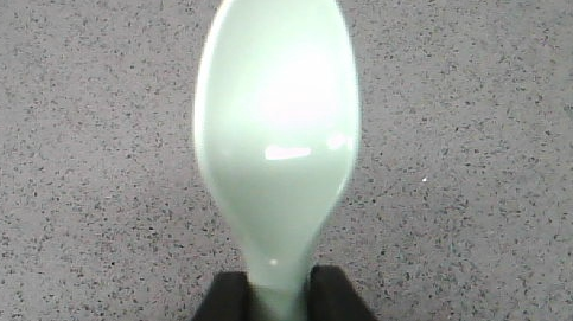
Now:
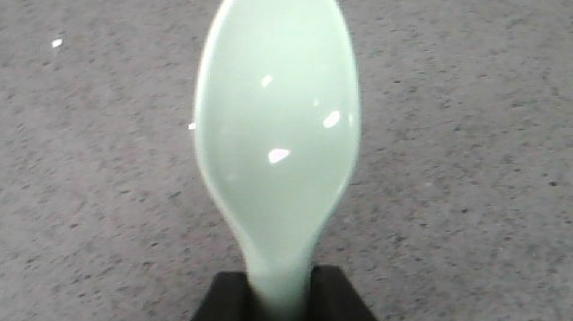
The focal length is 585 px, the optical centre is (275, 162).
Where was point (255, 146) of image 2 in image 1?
moved
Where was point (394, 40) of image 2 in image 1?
out of view
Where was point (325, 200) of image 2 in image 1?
moved
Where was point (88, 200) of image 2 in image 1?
[483, 94]
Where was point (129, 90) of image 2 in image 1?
[538, 9]
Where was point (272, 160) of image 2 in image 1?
moved
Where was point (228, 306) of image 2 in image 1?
on the gripper
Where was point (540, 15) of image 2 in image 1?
out of view
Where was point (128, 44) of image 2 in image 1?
out of view
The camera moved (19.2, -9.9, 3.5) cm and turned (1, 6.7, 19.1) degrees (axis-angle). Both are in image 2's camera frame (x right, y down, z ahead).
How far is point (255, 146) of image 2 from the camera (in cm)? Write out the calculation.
In image 1: it moved, so can't triangulate
Depth by eye ≈ 11.8 cm
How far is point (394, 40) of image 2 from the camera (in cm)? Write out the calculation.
In image 1: out of view, so can't triangulate
Depth by eye ≈ 40.6 cm
